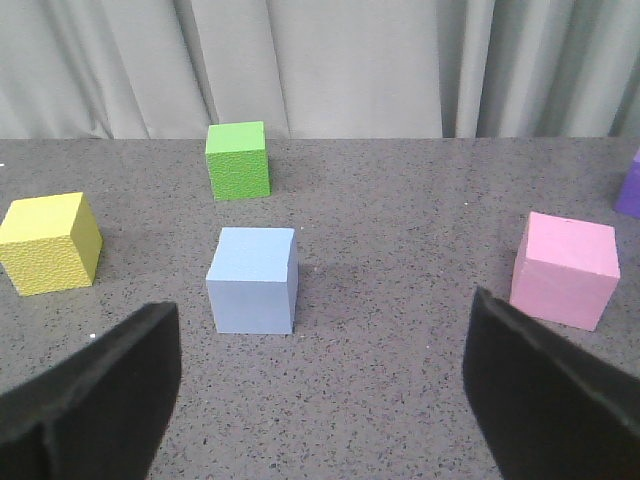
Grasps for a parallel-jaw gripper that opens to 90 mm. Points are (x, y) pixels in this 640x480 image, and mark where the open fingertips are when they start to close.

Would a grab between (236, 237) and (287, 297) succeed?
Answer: No

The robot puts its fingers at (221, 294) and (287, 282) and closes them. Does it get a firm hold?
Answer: No

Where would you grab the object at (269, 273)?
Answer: [[201, 282], [312, 284]]

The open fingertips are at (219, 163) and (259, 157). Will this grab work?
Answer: No

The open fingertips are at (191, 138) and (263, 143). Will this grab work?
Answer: No

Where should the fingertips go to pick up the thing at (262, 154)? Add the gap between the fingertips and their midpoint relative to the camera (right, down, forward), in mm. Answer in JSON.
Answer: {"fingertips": [[201, 164], [277, 158]], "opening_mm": 83, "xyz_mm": [-89, -62, 540]}

